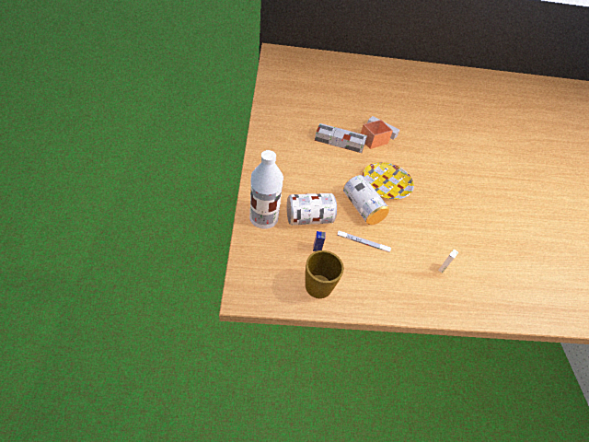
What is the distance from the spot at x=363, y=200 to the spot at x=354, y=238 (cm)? roughly 10 centimeters
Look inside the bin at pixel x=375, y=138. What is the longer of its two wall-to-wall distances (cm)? roughly 6 centimeters
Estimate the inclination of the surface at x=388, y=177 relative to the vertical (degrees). roughly 90 degrees
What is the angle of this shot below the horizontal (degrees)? roughly 50 degrees
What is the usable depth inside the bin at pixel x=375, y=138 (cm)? roughly 5 centimeters
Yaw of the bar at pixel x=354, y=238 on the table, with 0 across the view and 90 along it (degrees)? roughly 18 degrees
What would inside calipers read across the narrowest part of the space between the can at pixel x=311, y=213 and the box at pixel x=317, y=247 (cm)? roughly 4 centimeters
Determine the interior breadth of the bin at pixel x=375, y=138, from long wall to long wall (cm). roughly 5 centimeters
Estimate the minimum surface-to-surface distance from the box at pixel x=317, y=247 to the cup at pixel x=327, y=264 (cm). roughly 5 centimeters
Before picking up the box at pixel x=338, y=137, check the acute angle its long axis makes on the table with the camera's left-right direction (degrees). roughly 16 degrees
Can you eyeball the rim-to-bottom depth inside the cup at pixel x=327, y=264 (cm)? roughly 8 centimeters
